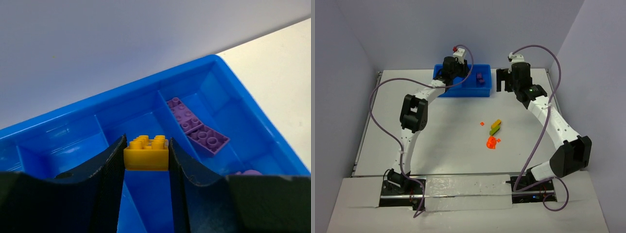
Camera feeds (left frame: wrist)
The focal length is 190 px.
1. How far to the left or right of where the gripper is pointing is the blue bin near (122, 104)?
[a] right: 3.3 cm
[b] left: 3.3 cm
b
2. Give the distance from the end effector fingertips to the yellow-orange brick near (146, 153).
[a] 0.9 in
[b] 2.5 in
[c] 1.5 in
a
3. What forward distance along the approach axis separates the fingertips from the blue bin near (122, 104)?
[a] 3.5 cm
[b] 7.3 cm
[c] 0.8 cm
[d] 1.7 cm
b
